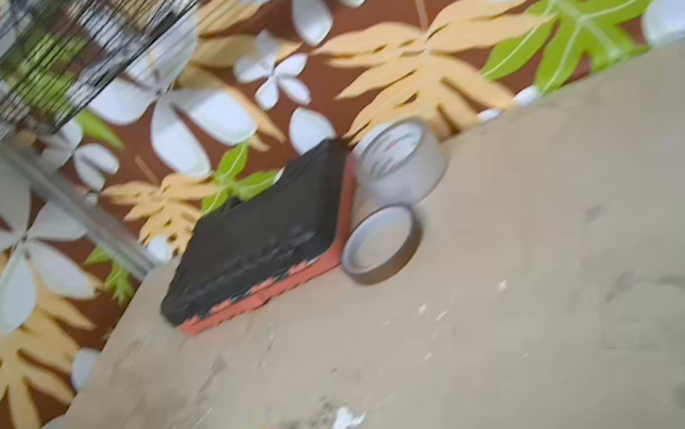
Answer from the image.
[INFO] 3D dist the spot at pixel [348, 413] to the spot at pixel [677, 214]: 28 centimeters
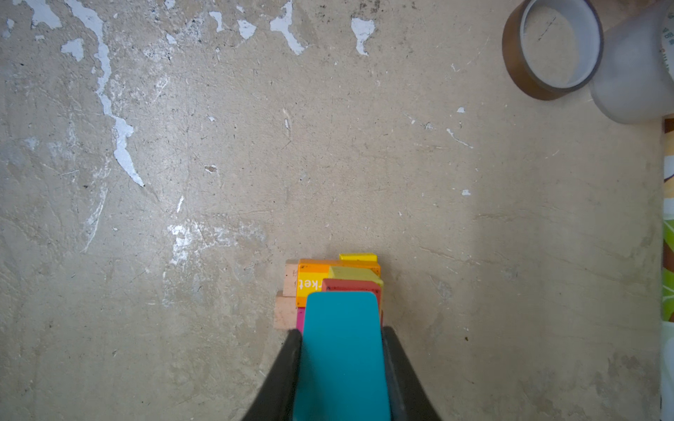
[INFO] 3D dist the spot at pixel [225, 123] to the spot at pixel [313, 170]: 8 centimeters
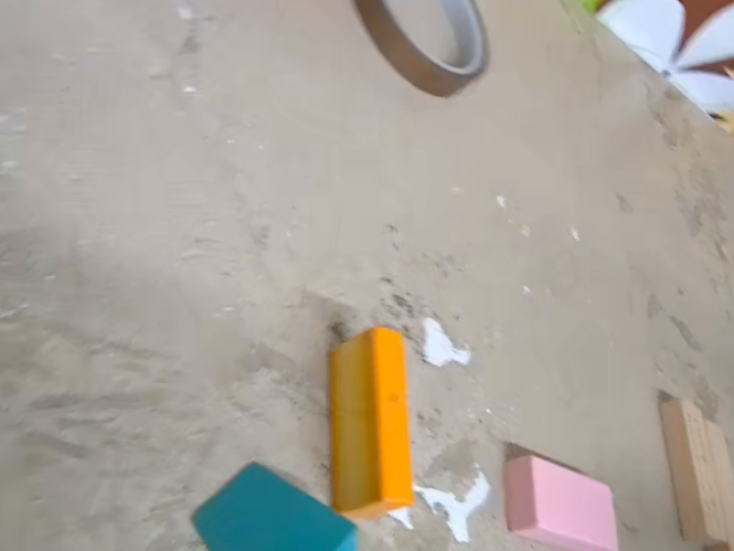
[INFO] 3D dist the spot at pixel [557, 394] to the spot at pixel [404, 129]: 15 centimeters
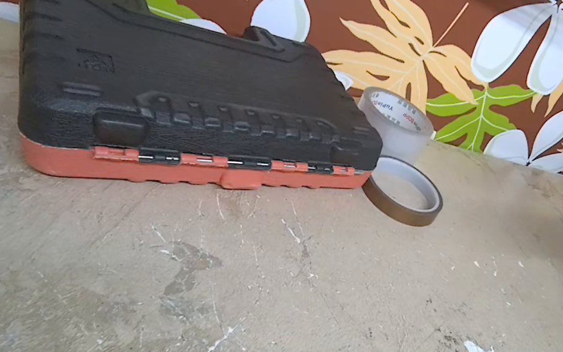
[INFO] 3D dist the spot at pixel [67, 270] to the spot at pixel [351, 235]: 20 centimeters
